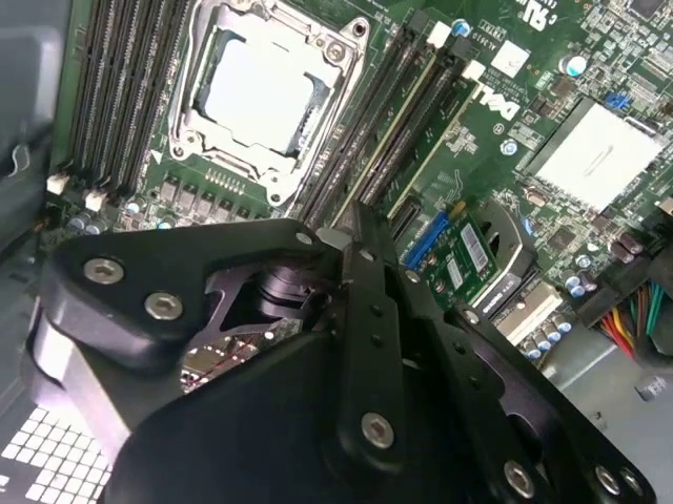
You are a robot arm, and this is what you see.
Does this frame include the socket? Return a boolean. -> true
Quick one: depth of the point at (586, 181) in cm? -> around 20.4 centimetres
